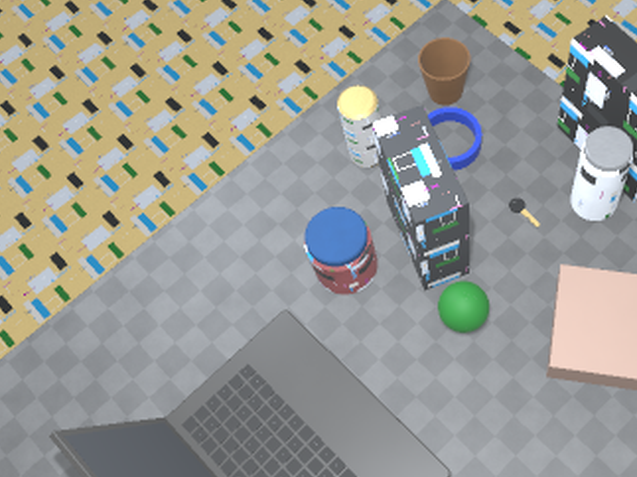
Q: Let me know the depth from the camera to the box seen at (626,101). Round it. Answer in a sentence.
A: The camera is separated from the box seen at (626,101) by 0.99 m.
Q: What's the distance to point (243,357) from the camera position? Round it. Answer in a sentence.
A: Relative to the camera, point (243,357) sits at a depth of 1.11 m.
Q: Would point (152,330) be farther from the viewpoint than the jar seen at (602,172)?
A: yes
